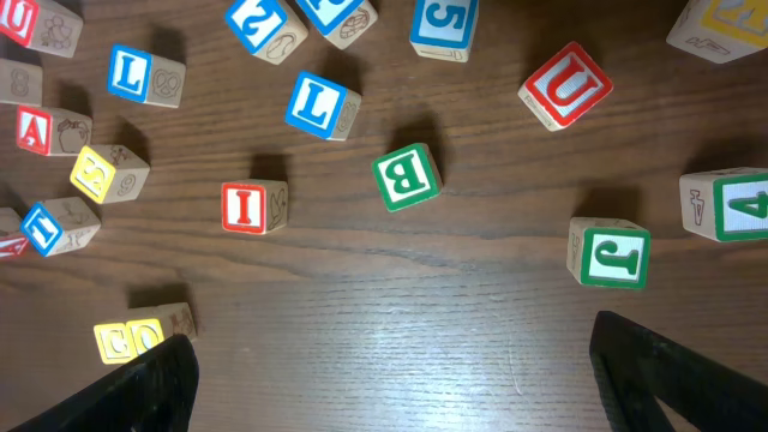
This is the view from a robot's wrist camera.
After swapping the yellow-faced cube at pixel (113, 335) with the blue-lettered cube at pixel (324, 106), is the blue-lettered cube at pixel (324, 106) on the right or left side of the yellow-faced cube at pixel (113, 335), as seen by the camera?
left

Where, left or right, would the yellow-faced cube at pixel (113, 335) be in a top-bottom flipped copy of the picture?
left

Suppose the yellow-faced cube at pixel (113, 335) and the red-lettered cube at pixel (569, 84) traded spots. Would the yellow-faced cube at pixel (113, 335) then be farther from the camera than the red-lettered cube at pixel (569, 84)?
no

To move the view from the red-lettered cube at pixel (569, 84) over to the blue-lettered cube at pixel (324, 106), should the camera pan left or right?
left

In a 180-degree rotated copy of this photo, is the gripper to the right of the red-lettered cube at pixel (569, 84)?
yes

